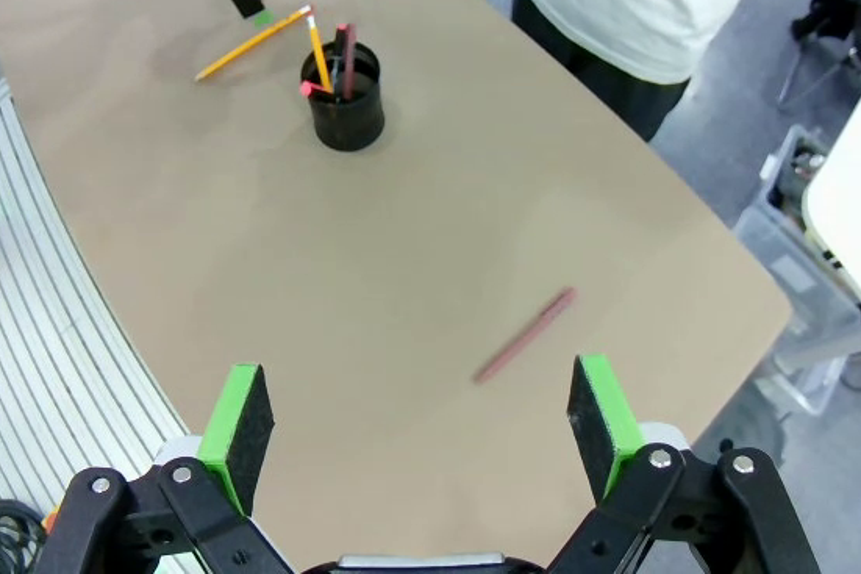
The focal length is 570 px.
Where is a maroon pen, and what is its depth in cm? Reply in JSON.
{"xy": [524, 335], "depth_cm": 56.3}
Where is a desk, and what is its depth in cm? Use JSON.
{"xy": [380, 229], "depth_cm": 60.7}
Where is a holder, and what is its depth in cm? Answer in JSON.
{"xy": [349, 113], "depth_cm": 57.1}
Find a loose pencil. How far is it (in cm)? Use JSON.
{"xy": [252, 43], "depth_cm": 69.4}
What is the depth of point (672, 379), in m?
0.542
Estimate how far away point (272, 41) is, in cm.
70.1
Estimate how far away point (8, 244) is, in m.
0.740
